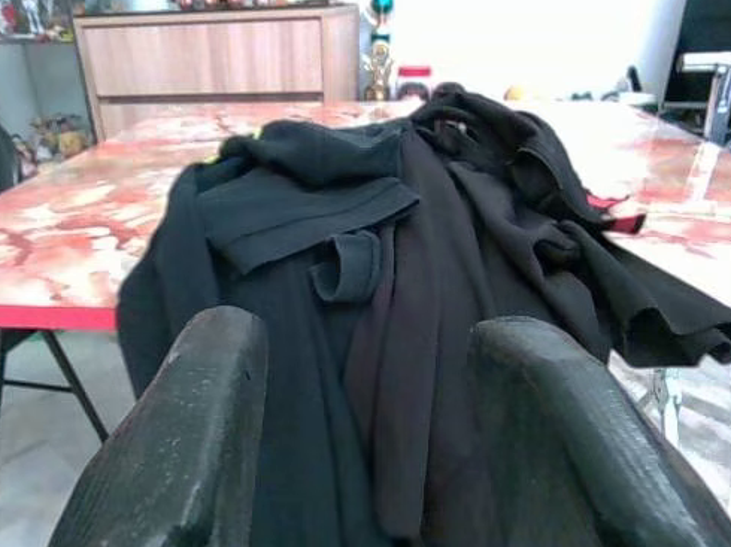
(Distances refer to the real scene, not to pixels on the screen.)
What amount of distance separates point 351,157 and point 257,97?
1032mm

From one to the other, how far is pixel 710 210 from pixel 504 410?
1.750ft

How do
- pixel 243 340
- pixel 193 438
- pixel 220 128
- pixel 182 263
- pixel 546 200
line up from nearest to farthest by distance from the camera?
1. pixel 193 438
2. pixel 243 340
3. pixel 182 263
4. pixel 546 200
5. pixel 220 128

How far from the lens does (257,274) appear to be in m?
0.335

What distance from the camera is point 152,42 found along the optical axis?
51.53 inches

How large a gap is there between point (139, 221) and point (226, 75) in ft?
2.954

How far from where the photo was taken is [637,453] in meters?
0.063

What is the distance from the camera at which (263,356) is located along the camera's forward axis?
94mm

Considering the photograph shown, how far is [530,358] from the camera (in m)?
0.082

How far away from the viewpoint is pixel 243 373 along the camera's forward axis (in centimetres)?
7.7

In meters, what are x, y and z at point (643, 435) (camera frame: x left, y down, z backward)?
(-0.030, 0.018, -0.066)

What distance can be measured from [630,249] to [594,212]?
41mm

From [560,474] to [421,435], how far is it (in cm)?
27.8

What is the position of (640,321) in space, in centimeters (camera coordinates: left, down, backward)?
(-15.2, 2.7, -34.2)

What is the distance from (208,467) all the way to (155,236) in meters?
0.312

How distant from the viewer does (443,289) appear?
0.345 meters

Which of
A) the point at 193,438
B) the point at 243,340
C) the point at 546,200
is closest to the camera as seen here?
the point at 193,438

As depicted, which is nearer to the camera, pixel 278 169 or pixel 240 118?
pixel 278 169

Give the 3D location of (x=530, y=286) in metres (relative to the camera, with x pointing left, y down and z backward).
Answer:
(-0.094, 0.008, -0.350)

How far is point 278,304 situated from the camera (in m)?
0.332

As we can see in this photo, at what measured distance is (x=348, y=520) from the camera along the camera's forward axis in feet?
1.158

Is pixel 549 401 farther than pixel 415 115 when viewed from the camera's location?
No

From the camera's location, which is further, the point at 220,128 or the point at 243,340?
the point at 220,128
